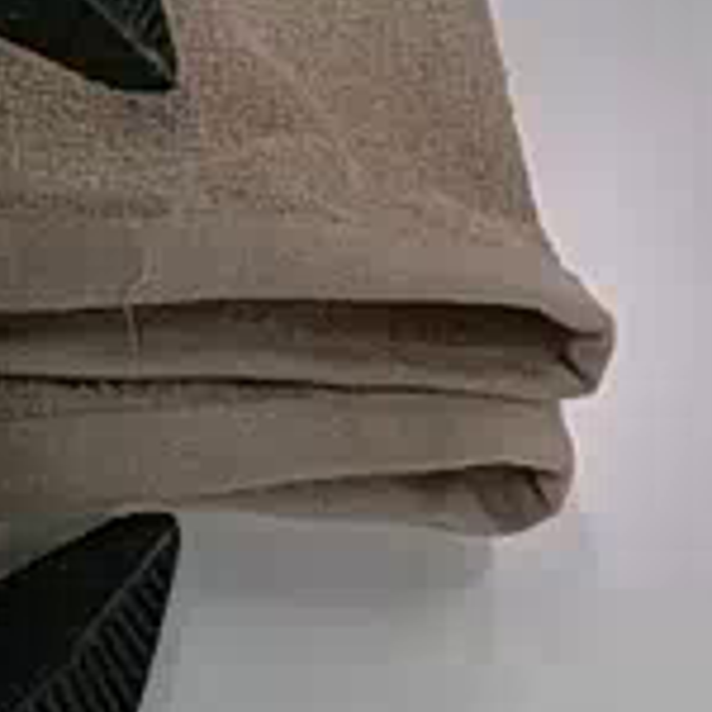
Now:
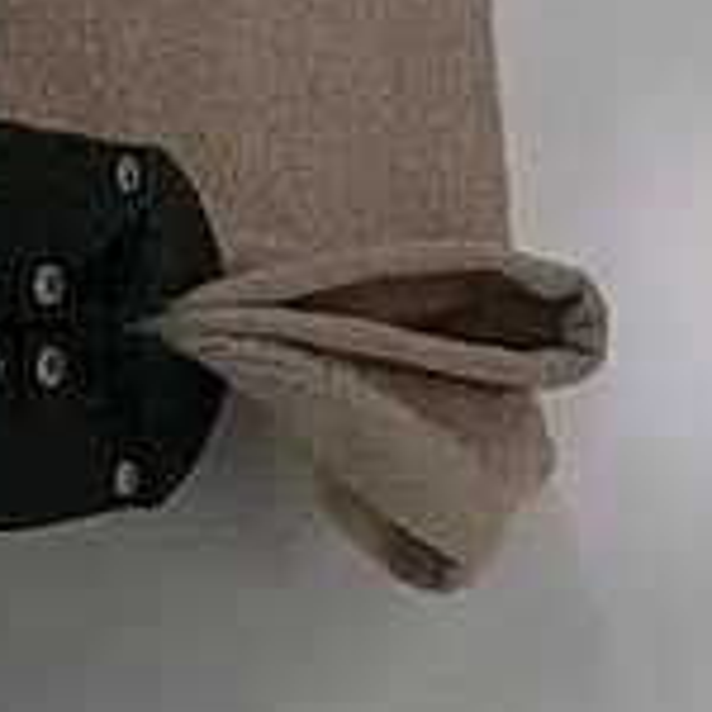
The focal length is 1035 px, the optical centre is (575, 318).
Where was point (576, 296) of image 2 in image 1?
moved
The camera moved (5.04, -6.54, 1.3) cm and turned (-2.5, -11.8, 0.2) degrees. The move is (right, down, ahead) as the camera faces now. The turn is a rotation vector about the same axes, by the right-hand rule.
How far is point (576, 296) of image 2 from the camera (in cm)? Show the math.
Same point in image 1: it moved, so can't triangulate
Depth ≈ 21.2 cm
